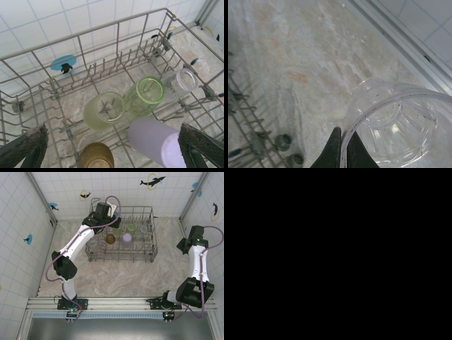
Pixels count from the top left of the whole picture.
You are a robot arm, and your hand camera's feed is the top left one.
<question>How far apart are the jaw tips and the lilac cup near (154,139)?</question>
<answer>16.4 cm</answer>
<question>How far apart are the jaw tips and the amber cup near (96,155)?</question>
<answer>17.1 cm</answer>
